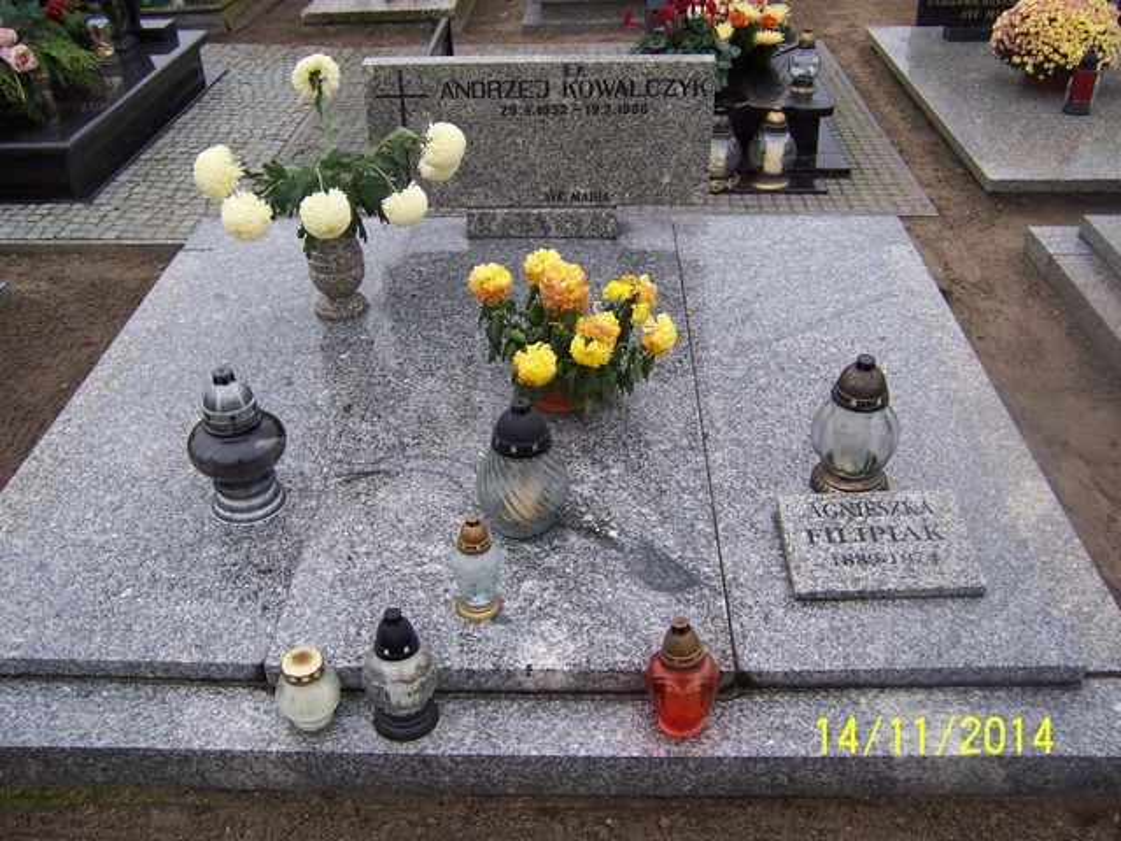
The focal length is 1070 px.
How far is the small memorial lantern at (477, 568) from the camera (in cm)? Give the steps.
Edges: (474, 515), (478, 622)
Actual size ≈ 18.9 cm
Apparent size = √((478 - 474)² + (622 - 515)²) = 107 px
Distance = focal length × actual size / apparent size = 1070 × 18.9 / 107 = 189.0 cm
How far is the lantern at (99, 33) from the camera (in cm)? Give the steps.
Edges: (94, 14), (111, 58)
Actual size ≈ 20.6 cm
Apparent size = √((111 - 94)² + (58 - 14)²) = 47 px
Distance = focal length × actual size / apparent size = 1070 × 20.6 / 47 = 469.0 cm
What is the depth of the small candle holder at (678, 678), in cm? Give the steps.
Edges: (682, 616), (682, 739)
Actual size ≈ 19.9 cm
Apparent size = 739 - 616 = 123 px
Distance = focal length × actual size / apparent size = 1070 × 19.9 / 123 = 173.1 cm
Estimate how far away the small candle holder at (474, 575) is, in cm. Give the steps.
Edges: (474, 515), (478, 622)
Actual size ≈ 18.9 cm
Apparent size = √((478 - 474)² + (622 - 515)²) = 107 px
Distance = focal length × actual size / apparent size = 1070 × 18.9 / 107 = 189.0 cm
